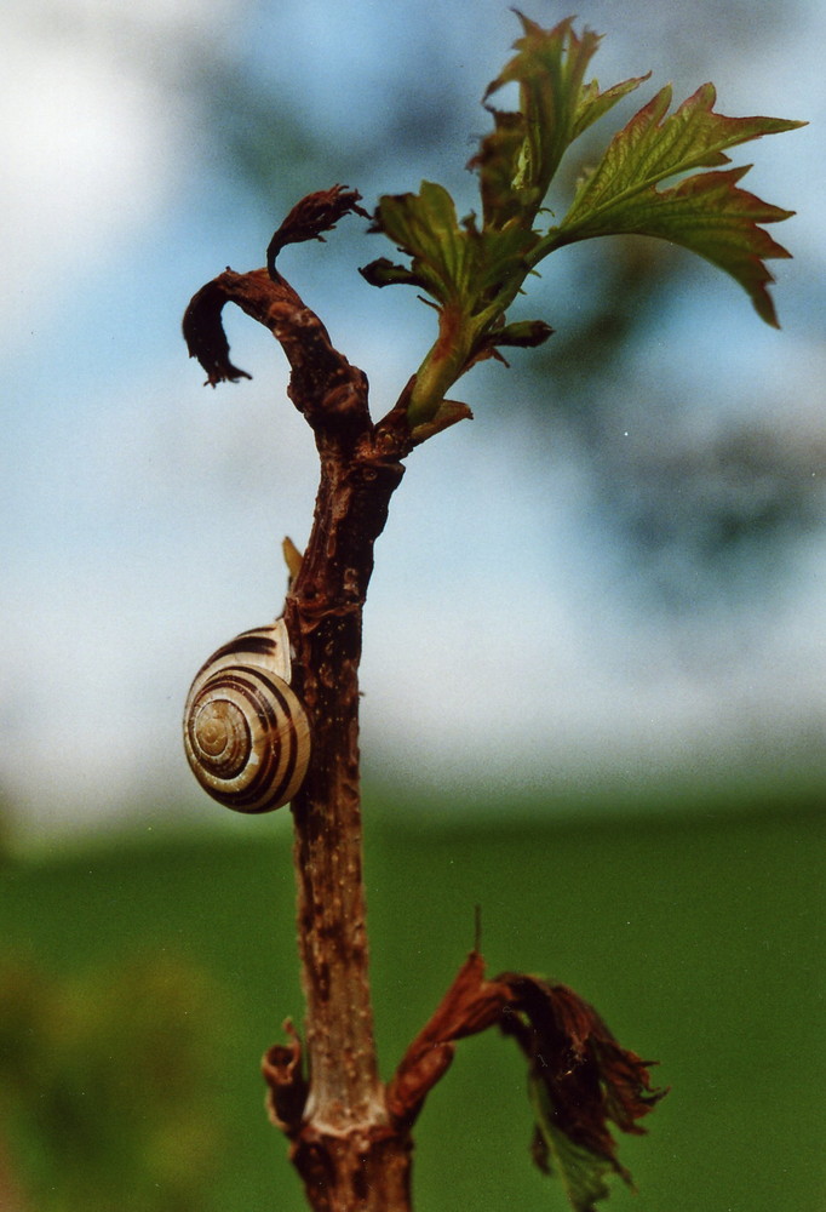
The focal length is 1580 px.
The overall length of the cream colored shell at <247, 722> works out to 20 millimetres.
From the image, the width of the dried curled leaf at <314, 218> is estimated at 5 millimetres.
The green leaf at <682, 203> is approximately 23 millimetres in width.
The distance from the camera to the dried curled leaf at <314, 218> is 173 millimetres.
